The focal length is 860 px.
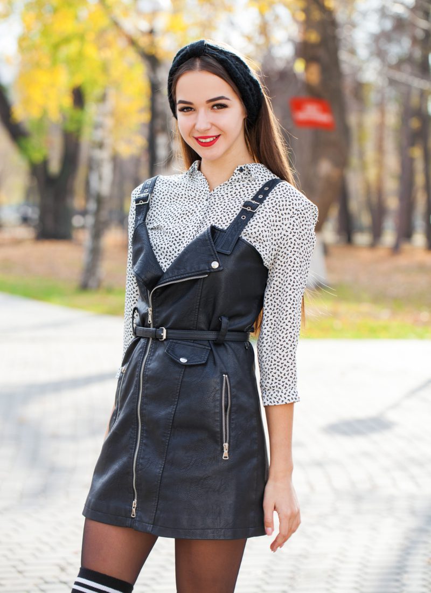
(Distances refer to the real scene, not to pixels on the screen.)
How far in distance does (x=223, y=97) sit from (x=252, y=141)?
0.19 meters

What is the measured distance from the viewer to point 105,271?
2141cm

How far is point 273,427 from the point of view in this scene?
89.8 inches

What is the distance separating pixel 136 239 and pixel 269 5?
420 inches

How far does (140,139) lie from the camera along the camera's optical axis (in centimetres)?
2548

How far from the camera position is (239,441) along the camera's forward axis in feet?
7.19

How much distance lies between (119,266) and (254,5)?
12014 millimetres

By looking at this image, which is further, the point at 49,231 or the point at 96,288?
the point at 49,231

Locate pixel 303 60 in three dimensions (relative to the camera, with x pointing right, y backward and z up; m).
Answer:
(1.64, -16.00, 4.42)

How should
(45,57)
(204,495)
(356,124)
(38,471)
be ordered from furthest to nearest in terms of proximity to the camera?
1. (356,124)
2. (45,57)
3. (38,471)
4. (204,495)

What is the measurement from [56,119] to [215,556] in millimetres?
25139

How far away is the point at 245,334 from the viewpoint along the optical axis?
2.29 meters

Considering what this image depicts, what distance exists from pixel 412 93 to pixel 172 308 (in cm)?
2694

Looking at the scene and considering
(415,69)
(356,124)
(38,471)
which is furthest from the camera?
(356,124)

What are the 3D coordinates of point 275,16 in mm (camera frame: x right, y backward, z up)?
(910, -13078, 4280)

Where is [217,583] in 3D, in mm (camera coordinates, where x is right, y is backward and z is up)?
(6, -2182, -731)

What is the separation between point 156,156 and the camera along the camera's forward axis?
76.3ft

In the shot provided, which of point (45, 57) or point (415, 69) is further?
point (415, 69)

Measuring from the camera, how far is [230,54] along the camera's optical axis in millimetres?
2334

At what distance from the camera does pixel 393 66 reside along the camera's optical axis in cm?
2456

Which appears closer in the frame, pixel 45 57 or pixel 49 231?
pixel 45 57

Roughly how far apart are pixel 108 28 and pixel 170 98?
476 inches

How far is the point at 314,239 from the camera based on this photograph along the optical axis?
2340 millimetres
